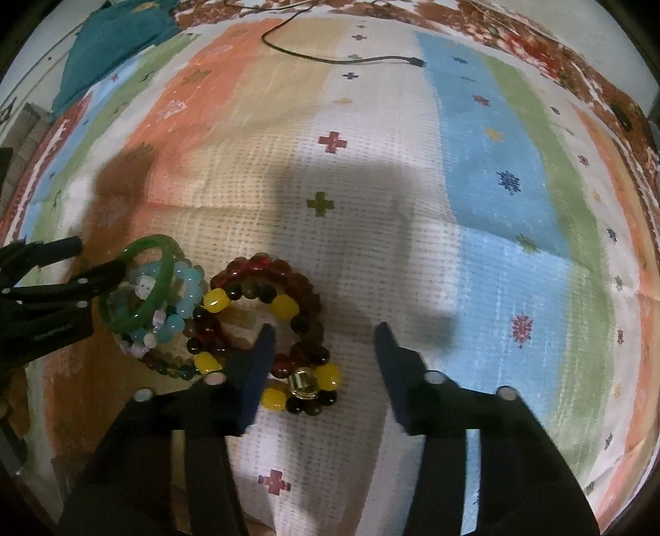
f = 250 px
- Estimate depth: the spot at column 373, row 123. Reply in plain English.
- The estimated depth of the spot at column 373, row 123 from the camera is 172 millimeters.
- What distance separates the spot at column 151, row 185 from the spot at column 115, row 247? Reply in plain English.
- As the crow flies, the spot at column 151, row 185 to the spot at column 115, row 247 is 58 millimeters.
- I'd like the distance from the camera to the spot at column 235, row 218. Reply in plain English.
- As far as I can tell, the spot at column 235, row 218 is 151 millimeters from the camera.
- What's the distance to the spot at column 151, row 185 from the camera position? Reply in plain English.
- The camera sees the spot at column 151, row 185 at a depth of 162 millimeters.
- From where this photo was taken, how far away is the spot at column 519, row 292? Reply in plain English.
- The estimated depth of the spot at column 519, row 292 from the camera is 128 millimeters.
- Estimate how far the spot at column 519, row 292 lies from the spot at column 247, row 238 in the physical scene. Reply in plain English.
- The 3D distance between the spot at column 247, row 238 and the spot at column 519, row 292 comes to 175 millimeters.
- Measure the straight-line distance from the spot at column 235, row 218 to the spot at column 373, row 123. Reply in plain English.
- The vector from the spot at column 235, row 218 to the spot at column 373, row 123 has a length of 126 millimeters.
